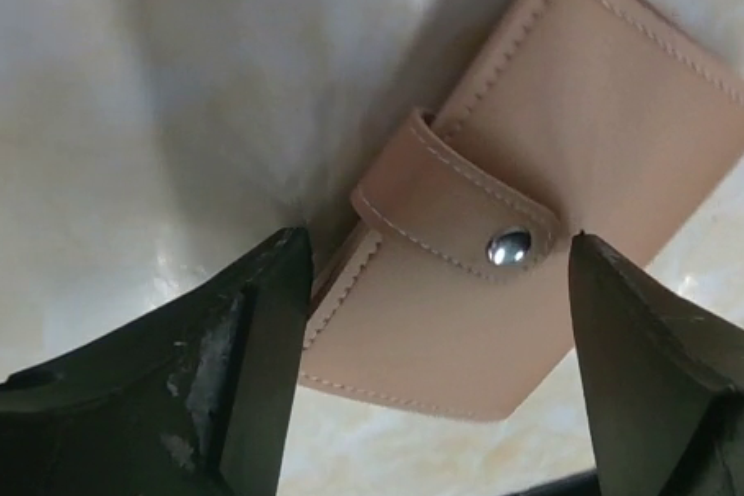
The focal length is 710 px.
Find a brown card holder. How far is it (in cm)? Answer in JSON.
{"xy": [594, 126], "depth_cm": 13.9}
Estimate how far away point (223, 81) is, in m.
0.12
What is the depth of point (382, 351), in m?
0.15
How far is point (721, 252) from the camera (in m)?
0.22
